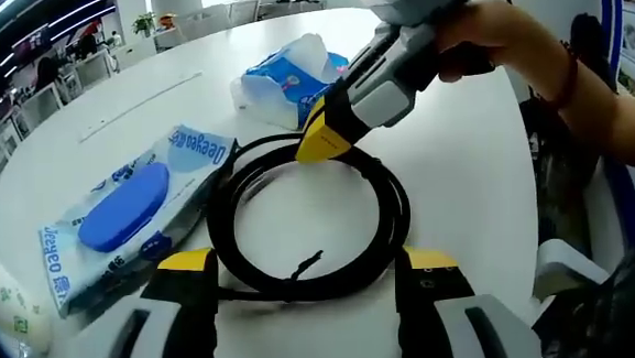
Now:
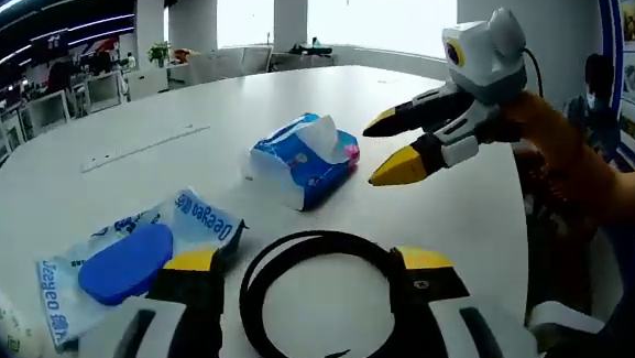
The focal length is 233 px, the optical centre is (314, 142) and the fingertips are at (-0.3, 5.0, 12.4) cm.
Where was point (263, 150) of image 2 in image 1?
[254, 74]
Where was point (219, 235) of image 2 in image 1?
[213, 159]
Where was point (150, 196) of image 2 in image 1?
[146, 143]
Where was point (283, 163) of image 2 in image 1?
[274, 83]
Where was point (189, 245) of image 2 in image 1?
[184, 176]
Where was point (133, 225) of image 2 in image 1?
[130, 171]
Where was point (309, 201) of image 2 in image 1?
[303, 118]
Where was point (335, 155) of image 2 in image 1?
[326, 74]
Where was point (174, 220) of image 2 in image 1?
[169, 157]
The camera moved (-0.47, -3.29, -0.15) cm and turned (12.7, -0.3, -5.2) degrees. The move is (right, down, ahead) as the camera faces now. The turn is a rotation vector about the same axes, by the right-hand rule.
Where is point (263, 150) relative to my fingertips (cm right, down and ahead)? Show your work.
In image 1: (254, 74)
Lens distortion: too large to triangulate
Depth: about 24.7 cm
Right of the camera = (x - centre x) * depth / focal length = (263 - 314) * 24.7 / 233 = -5.4 cm
Down from the camera = (y - centre y) * depth / focal length = (150 - 142) * 24.7 / 233 = 0.8 cm
From the fingertips = (right, down, depth) - fingertips = (-5.4, 0.8, 24.7) - (-0.3, 5.0, 12.4) = (-5.1, -4.2, 12.3) cm
Would the fingertips close on that exact spot? no
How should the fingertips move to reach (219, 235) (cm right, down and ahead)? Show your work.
In image 1: (213, 159)
Lens distortion: too large to triangulate
Depth: about 17.2 cm
Right of the camera: about -7.9 cm
Down from the camera: about 7.8 cm
From the fingertips = (right, down, depth) - fingertips = (-7.9, 7.8, 17.2) - (-0.3, 5.0, 12.4) = (-7.6, 2.8, 4.8) cm
Would the fingertips close on that exact spot? no
